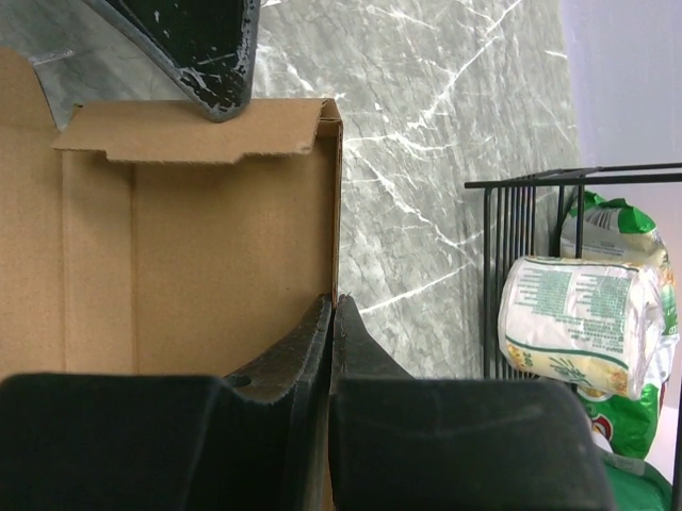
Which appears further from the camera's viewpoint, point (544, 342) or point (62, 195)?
point (544, 342)

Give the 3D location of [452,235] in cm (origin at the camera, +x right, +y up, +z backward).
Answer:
(8.1, 1.4, -32.7)

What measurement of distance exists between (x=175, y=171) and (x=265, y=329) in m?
0.070

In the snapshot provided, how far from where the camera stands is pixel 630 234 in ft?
1.214

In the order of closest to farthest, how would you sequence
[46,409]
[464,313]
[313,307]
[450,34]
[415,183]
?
1. [46,409]
2. [313,307]
3. [415,183]
4. [450,34]
5. [464,313]

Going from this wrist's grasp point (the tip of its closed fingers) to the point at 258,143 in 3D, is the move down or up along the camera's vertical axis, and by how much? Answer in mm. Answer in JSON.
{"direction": "up", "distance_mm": 49}

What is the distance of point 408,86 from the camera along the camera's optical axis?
28.1 centimetres

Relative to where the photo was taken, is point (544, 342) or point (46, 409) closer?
point (46, 409)

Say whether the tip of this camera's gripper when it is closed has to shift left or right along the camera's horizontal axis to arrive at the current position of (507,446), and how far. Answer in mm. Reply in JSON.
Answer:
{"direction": "right", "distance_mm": 17}

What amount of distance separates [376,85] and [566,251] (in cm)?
29.7

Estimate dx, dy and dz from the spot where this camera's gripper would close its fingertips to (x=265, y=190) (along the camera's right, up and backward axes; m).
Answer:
(-0.026, 0.042, -0.008)

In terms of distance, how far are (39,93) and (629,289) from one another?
0.344 meters

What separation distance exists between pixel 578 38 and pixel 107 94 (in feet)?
1.674

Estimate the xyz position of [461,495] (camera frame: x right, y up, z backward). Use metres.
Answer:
(0.008, -0.017, -0.029)

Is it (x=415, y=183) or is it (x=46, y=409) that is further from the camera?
(x=415, y=183)

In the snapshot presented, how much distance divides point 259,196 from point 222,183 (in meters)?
0.016

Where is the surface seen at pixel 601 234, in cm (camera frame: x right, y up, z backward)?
(23.9, 1.7, -39.3)

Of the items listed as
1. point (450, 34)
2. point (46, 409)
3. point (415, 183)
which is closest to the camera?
point (46, 409)

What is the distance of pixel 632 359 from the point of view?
279 millimetres

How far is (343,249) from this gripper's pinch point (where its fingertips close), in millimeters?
99

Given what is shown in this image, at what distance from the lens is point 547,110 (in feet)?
1.461

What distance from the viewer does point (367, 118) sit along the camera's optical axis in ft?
0.835

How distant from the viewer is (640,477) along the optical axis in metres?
0.366

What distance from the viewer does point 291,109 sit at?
12.8 cm

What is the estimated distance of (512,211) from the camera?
38.9cm

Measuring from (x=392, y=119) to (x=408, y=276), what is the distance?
0.105 metres

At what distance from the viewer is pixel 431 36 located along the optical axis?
29.5 centimetres
